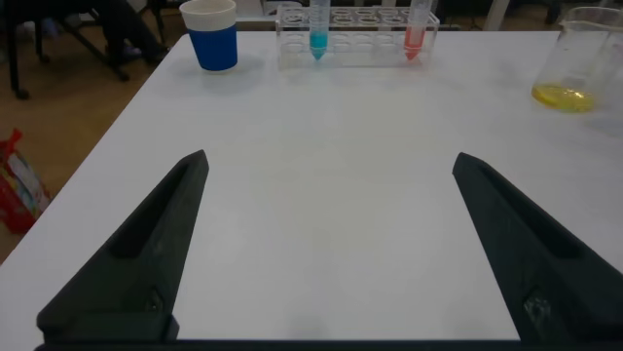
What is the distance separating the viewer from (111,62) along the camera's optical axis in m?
2.024

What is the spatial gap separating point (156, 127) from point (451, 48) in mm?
506

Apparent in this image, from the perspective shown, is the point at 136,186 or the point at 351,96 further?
the point at 351,96

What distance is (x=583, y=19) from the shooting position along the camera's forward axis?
39.1 centimetres

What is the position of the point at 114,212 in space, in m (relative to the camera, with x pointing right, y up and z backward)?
(-0.178, -0.035, -0.289)

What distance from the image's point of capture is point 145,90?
1.475ft

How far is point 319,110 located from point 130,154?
0.753 ft

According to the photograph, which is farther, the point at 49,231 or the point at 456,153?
the point at 456,153

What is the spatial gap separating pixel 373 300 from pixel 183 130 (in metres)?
0.288

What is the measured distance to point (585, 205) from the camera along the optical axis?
292 mm

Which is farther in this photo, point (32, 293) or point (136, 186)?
point (136, 186)

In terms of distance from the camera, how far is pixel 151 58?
215.5 centimetres

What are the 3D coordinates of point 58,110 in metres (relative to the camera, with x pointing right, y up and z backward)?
(-1.380, 0.356, -1.735)

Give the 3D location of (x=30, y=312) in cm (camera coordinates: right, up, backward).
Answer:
(-19.7, -9.8, -22.3)

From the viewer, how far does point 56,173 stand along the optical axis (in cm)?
136.5

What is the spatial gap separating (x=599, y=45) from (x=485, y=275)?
315mm

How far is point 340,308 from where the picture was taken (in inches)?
8.85

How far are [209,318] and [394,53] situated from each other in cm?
47.9

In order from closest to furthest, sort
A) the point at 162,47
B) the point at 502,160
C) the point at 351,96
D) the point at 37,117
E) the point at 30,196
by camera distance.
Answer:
the point at 502,160, the point at 351,96, the point at 30,196, the point at 37,117, the point at 162,47

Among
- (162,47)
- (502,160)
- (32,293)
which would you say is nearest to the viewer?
(32,293)

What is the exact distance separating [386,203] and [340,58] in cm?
31.6

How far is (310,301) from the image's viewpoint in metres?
0.228

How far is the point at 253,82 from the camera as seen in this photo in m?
0.465
